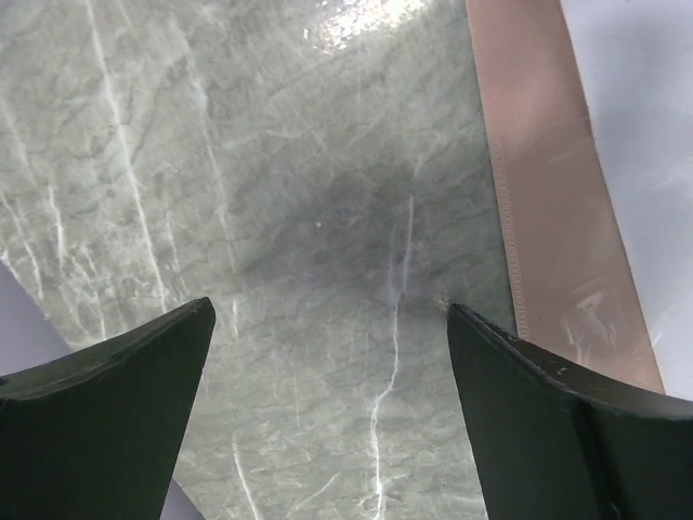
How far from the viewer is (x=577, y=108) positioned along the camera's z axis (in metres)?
0.11

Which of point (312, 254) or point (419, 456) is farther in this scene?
point (419, 456)

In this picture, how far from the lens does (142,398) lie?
0.10 m

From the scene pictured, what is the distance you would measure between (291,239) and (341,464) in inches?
4.87

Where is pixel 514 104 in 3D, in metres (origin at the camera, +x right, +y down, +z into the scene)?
(0.047, -0.043, 0.115)

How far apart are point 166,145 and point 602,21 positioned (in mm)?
137

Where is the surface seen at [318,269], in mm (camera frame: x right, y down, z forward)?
(-10, 2, 159)

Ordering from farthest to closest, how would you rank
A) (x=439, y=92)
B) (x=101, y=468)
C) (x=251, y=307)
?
(x=251, y=307) > (x=439, y=92) > (x=101, y=468)

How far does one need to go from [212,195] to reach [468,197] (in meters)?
0.09

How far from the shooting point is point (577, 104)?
0.365 feet

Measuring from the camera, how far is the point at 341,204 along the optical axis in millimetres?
144

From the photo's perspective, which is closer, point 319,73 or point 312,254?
point 319,73

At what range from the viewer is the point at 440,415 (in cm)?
17.8

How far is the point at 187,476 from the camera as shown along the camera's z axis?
256mm

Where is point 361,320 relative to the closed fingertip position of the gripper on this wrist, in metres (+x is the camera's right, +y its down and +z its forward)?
(0.012, 0.005, 0.016)

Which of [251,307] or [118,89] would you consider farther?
[251,307]

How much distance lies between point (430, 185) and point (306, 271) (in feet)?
0.19

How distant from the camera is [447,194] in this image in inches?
5.22

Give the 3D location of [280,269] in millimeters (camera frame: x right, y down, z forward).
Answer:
(-25, 3, 164)

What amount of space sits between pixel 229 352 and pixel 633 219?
0.537 feet

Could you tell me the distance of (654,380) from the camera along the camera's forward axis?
0.471 feet

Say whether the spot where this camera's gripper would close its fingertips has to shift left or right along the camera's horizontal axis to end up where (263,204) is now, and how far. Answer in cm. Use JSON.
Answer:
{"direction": "left", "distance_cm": 2.3}

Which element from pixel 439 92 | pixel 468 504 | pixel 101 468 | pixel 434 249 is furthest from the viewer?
pixel 468 504

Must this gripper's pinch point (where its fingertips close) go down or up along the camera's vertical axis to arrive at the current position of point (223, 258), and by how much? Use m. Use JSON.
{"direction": "up", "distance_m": 0.019}

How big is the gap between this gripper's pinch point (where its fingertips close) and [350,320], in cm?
1.9

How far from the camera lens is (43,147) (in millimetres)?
166

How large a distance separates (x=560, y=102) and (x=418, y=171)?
42 mm
